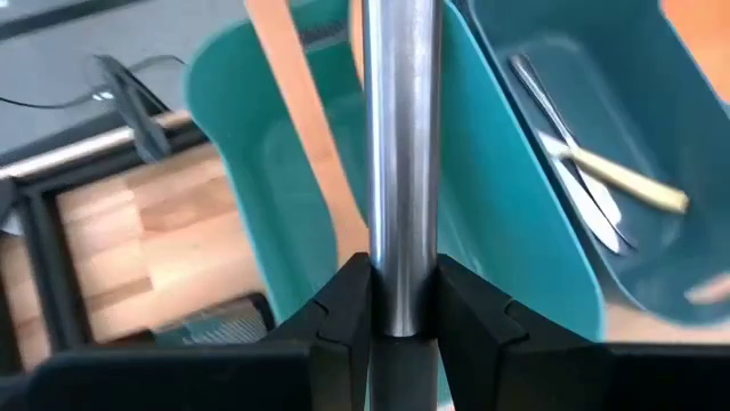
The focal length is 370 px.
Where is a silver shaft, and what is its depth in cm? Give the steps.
Location: (402, 24)
Edges: (371, 168), (438, 168)
Size in the image = 438 − 371 = 67 px
True size ≈ 1.6 cm
Distance = focal length × true size ÷ size in the image = 370 × 1.6 ÷ 67 = 8.8 cm
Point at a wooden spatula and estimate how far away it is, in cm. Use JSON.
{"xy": [290, 75], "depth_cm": 22.9}
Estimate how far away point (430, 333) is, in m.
0.095
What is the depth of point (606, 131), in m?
0.357
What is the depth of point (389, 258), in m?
0.090
